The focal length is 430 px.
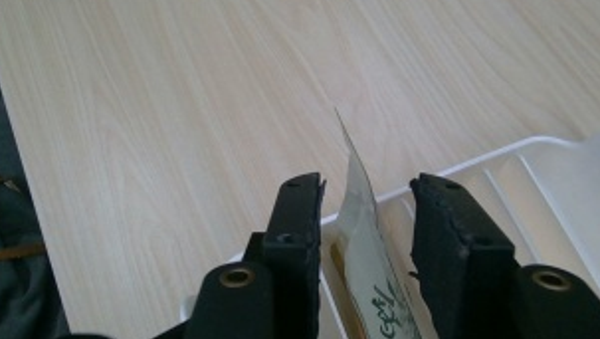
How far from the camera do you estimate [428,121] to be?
31.6cm

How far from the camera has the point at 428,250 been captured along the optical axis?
92mm

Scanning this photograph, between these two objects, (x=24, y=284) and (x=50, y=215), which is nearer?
(x=50, y=215)

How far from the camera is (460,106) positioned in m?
0.32

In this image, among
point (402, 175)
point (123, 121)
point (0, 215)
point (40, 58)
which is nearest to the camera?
point (402, 175)

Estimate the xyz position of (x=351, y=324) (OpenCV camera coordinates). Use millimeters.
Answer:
(33, 98, 270)

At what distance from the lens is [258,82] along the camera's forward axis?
0.34m

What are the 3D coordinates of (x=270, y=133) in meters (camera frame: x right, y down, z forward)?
(-0.022, -0.027, 0.325)

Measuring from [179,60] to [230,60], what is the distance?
43mm

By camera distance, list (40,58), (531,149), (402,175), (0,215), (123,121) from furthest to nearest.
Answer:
(0,215) → (40,58) → (123,121) → (402,175) → (531,149)

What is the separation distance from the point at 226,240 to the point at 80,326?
0.361ft

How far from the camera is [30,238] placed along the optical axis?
41.7 cm

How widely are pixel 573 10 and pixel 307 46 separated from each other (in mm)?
218

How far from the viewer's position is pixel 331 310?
274mm

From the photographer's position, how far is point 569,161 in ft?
0.82

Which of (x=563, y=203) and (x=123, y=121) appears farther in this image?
(x=123, y=121)

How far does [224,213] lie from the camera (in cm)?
30.8

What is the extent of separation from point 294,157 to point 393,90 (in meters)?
0.09

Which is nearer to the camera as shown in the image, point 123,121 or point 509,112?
point 509,112

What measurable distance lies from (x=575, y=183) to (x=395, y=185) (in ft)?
0.37

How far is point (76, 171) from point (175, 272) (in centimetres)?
11.3

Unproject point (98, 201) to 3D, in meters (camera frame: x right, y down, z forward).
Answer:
(-0.147, 0.023, 0.322)

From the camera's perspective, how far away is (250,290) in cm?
6.9
